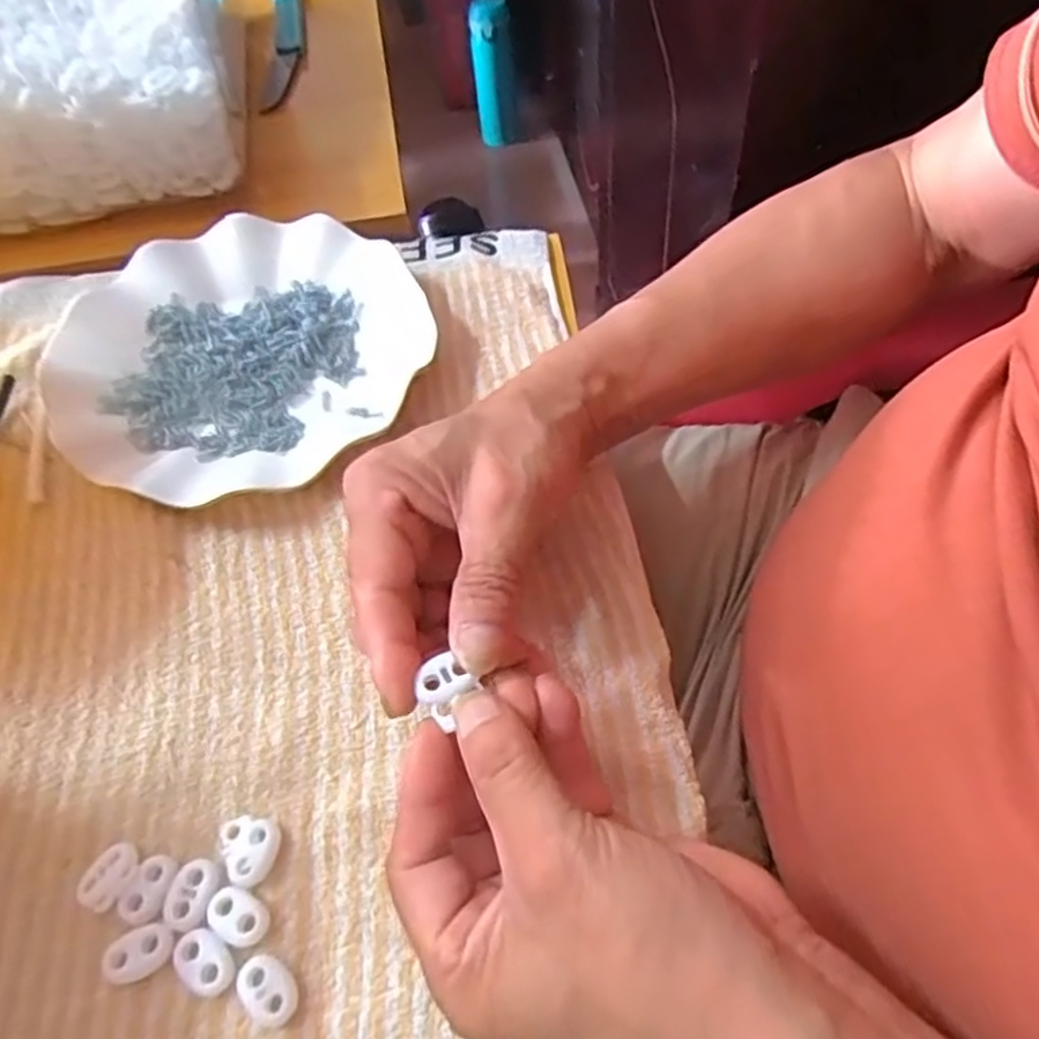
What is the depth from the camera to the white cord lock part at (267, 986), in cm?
26.4
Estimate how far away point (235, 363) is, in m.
0.39
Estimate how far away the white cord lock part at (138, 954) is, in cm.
27.1
